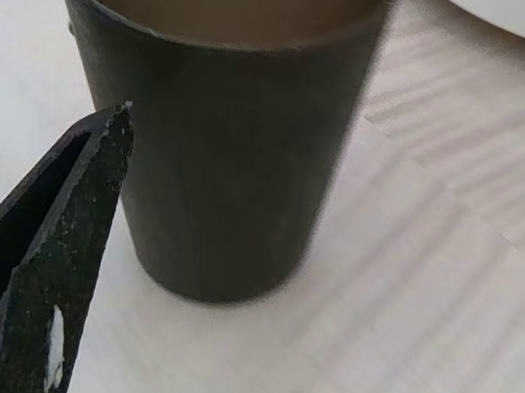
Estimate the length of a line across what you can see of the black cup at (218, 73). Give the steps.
Actual span ≈ 7.1 cm
Edge pixels: (99, 108), (382, 26)
Span in pixels = sqrt((382 - 99)^2 + (108 - 26)^2) = 295 px
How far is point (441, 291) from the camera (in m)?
0.223
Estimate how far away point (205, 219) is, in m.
0.174
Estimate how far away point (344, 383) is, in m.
0.194
